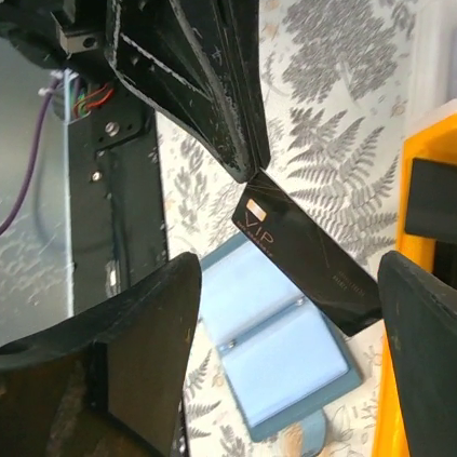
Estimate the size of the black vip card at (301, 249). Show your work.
Actual size ≈ 8.0 cm
Edge pixels: (244, 192), (374, 322)
Size in the image = √((374 - 244)² + (322 - 192)²) = 184 px
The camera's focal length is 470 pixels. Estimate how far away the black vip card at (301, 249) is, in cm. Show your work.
Distance from the camera = focal length × actual size / size in the image = 470 × 8.0 / 184 = 20.4 cm
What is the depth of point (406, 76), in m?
0.390
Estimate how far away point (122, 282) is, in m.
0.460
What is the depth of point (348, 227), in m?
0.383
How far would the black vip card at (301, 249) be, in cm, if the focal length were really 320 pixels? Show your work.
Distance from the camera = focal length × actual size / size in the image = 320 × 8.0 / 184 = 13.9 cm
